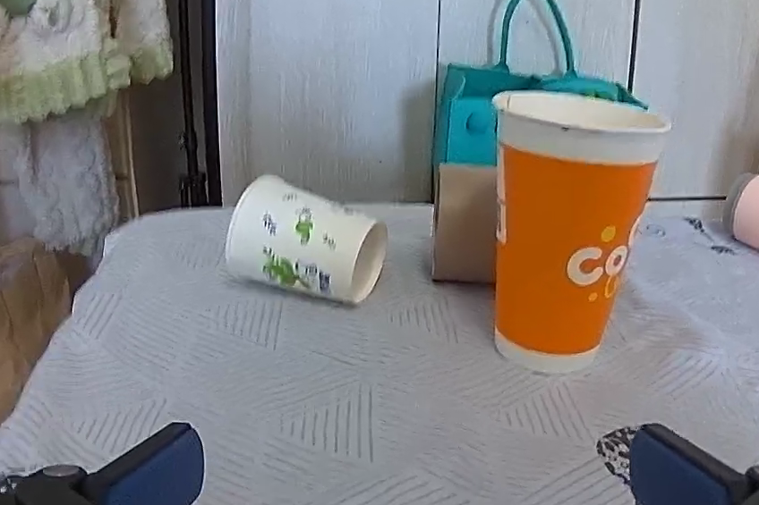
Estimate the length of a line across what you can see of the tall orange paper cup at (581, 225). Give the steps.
Actual span ≈ 14.2 cm
Edge pixels: (581, 94), (582, 364)
Apparent span = √((582 − 581)² + (364 − 94)²) = 270 px
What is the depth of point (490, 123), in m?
0.86
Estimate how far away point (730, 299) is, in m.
0.43
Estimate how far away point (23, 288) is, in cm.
90.4
